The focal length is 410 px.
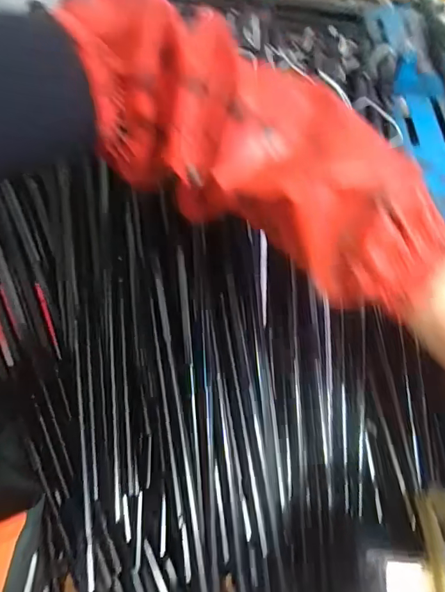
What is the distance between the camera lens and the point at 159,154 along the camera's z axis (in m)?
0.226

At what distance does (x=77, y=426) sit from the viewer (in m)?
0.395

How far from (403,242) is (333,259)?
0.040 meters

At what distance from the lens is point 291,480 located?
365 mm

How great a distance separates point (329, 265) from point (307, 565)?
0.764 ft

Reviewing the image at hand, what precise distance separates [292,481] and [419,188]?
25.6cm

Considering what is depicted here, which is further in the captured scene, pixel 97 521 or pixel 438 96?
pixel 438 96

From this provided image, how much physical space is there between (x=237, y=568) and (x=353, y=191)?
0.969 ft

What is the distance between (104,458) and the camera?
38.7 centimetres

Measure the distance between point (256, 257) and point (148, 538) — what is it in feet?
0.750

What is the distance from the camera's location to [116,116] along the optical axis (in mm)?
221

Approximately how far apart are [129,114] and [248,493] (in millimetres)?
305

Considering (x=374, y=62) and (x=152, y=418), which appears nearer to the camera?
(x=152, y=418)

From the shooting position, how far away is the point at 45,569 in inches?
14.71

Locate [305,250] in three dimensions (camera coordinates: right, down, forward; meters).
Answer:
(0.049, -0.030, 0.239)

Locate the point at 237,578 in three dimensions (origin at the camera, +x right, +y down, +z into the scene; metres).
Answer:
(0.013, 0.200, 0.350)

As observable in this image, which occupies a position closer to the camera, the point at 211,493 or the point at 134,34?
the point at 134,34

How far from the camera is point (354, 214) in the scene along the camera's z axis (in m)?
0.215

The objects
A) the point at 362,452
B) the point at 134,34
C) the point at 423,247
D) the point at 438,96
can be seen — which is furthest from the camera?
the point at 438,96

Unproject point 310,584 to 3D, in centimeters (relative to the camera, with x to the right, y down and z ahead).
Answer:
(6.5, 19.8, 33.5)

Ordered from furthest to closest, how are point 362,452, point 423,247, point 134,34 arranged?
point 362,452
point 423,247
point 134,34

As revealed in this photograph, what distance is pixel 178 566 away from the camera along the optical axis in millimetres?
359

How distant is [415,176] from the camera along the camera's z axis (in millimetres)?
219
